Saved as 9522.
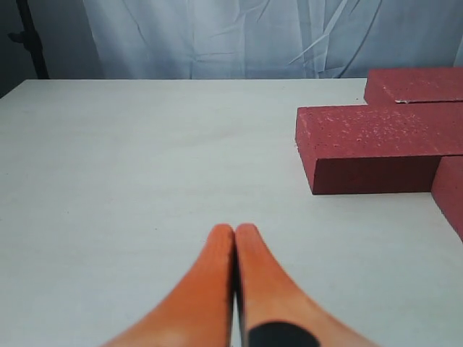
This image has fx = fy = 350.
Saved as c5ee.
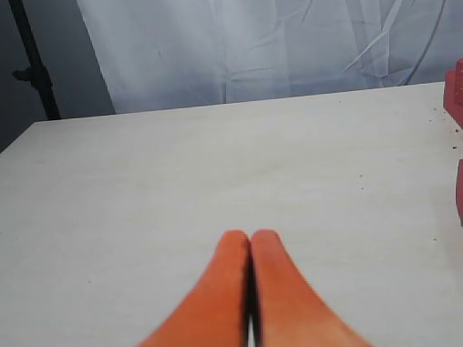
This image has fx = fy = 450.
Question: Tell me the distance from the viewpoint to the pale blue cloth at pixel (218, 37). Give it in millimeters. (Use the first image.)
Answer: 686 mm

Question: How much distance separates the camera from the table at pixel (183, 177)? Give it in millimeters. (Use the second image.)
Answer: 541 mm

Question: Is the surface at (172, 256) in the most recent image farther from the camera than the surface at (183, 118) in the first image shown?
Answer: no

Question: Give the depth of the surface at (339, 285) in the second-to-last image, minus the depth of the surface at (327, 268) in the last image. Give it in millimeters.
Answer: -76 mm

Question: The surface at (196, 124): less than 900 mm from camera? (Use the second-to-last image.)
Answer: yes

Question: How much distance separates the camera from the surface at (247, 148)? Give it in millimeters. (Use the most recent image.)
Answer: 578 mm

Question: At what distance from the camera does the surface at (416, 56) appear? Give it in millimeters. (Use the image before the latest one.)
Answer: 687 mm

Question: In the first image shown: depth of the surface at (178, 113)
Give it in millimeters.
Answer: 565 mm

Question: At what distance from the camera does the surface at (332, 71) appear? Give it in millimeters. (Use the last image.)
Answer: 691 mm

